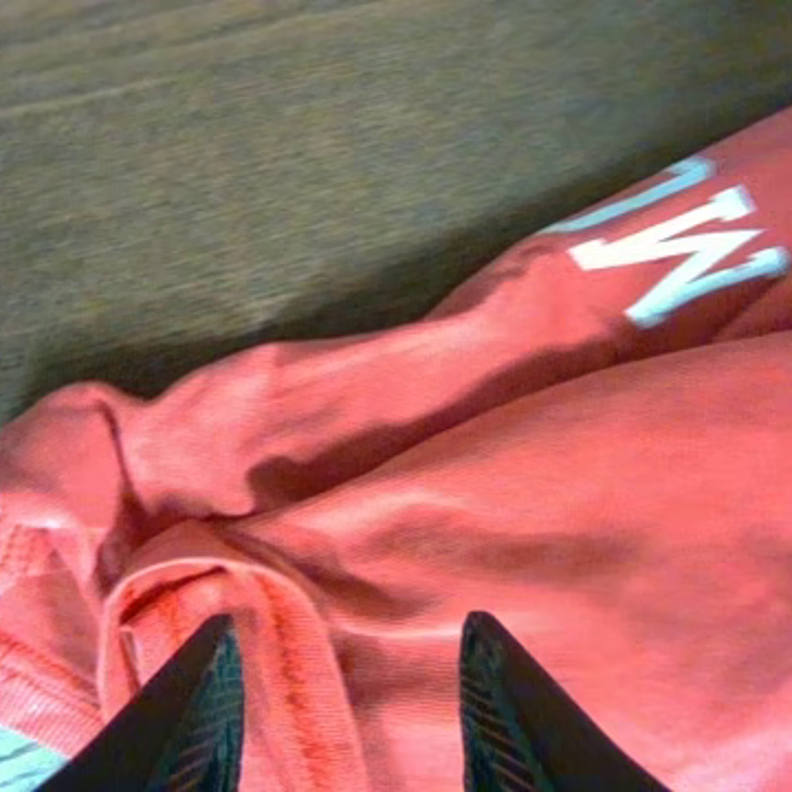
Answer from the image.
gripper has to go right for the shirt at (641, 485)? Yes.
How far forward, along the gripper's axis, is the shirt at (641, 485) from the tips of the jaws (cm)? No need to be exact. Along where the gripper points, the separation between its tips and the shirt at (641, 485) is 7 centimetres.
